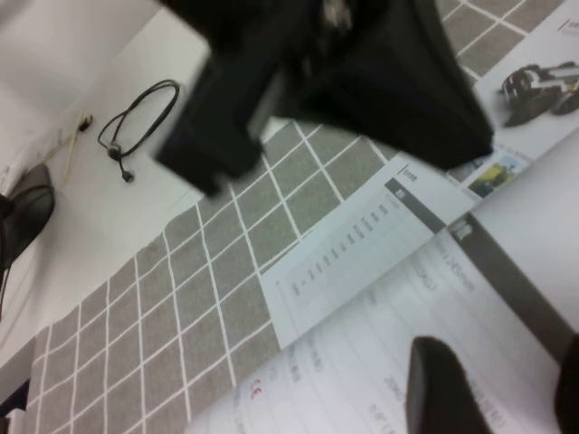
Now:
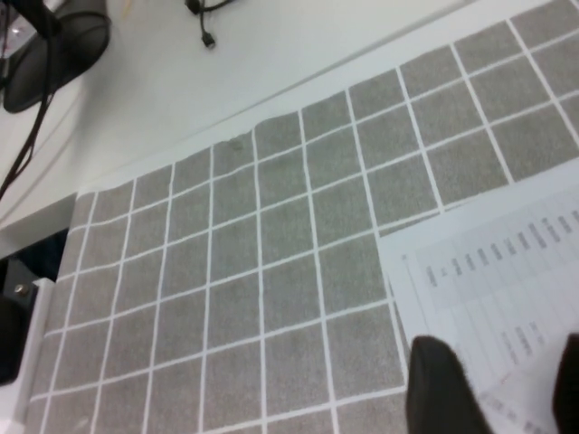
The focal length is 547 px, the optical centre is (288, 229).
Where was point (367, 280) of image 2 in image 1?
[256, 311]
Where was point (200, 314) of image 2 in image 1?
[138, 389]
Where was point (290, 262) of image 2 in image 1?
[201, 320]
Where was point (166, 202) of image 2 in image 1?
[104, 312]
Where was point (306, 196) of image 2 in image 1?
[207, 266]
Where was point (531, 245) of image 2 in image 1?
[355, 239]
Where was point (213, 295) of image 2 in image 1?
[146, 370]
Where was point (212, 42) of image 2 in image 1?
[130, 177]
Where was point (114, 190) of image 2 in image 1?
[64, 318]
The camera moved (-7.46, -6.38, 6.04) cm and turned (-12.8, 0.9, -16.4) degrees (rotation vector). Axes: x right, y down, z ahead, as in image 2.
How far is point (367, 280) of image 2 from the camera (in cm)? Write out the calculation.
Same point in image 1: (256, 311)
Lens distortion: small
With the camera's turn undone = (256, 311) rotated by (12.8, -0.9, 16.4) degrees = (243, 176)
Disparity in x = 243 - 367 = -124 px
Pixels from centre = 243 - 288 = -45 px
Depth = (focal length * move right - pixels from centre * move ahead) / disparity = (547 * (-7.46) - (-45) * 6.04) / (-124) = (-4080.62 - (-271.8)) / (-124) = -3808.82 / (-124) = 30.7 cm
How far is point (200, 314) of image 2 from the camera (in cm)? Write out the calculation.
Same point in image 1: (138, 389)
Lens distortion: small
With the camera's turn undone = (138, 389) rotated by (12.8, -0.9, 16.4) degrees = (112, 216)
Disparity in y = 216 - 314 = -98 px
Pixels from centre = 216 - 229 = -13 px
Depth = (focal length * move down - pixels from centre * move ahead) / disparity = (547 * (-6.38) - (-13) * 6.04) / (-98) = (-3489.86 - (-78.52)) / (-98) = -3411.34 / (-98) = 34.8 cm
